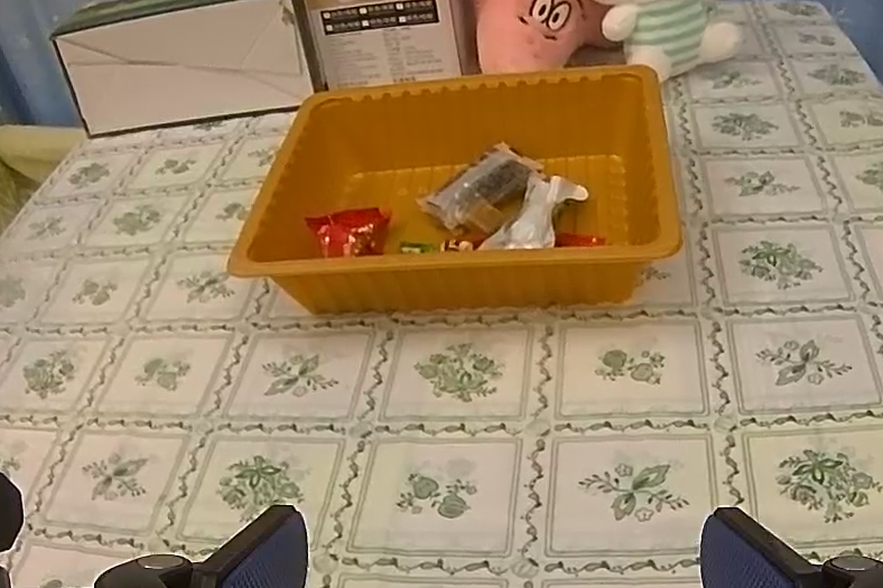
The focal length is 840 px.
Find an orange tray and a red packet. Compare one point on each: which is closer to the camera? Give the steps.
Orange tray: at (391, 145), depth ≈ 63.7 cm
Red packet: at (353, 231), depth ≈ 52.2 cm
Comparison: 52.2 < 63.7
Answer: red packet
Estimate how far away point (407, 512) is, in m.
0.420
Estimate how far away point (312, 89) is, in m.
0.750
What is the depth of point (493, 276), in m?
0.492
